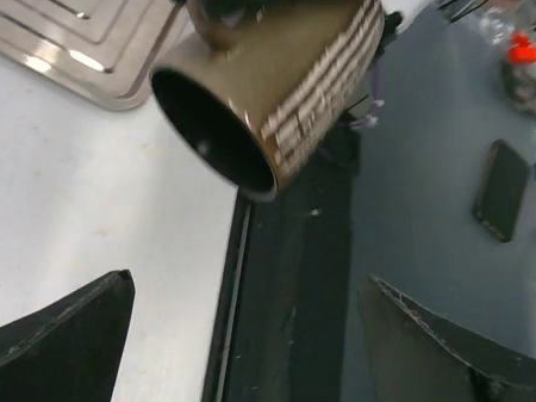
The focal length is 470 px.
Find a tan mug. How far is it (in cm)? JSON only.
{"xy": [254, 92], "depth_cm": 15.1}
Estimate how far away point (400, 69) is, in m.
0.69
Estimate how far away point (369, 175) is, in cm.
60.6
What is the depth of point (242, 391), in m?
0.46
